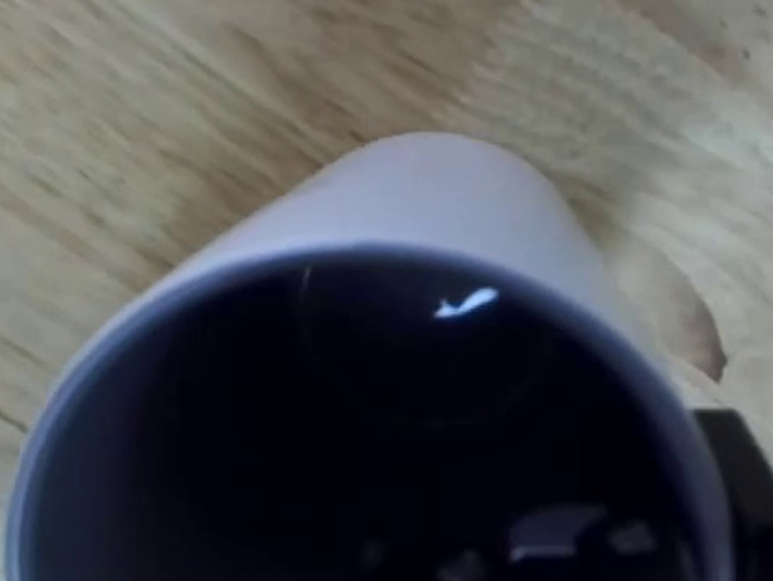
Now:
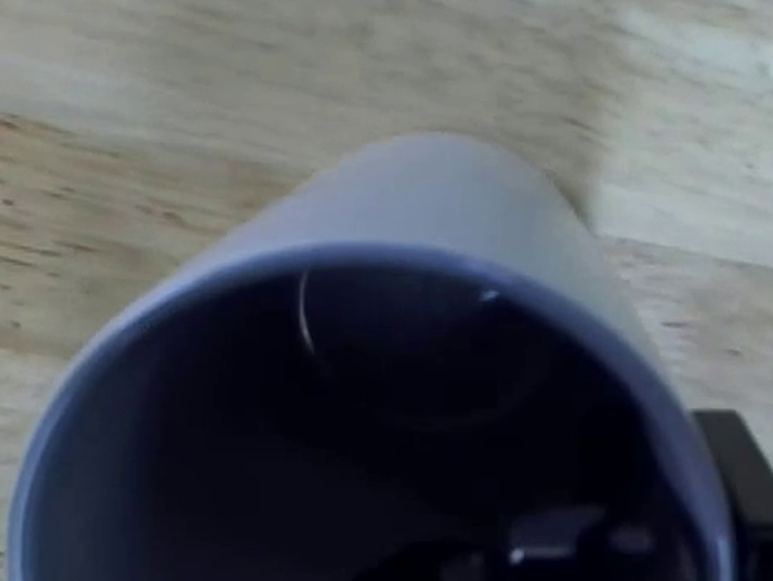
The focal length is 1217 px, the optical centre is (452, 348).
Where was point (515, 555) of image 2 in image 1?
on the gripper
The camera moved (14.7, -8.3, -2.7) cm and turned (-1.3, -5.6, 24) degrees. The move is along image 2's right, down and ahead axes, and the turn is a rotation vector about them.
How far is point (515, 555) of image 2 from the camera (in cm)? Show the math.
Match in image 1: it moves with the camera, so can't triangulate
Estimated depth ≈ 12.7 cm
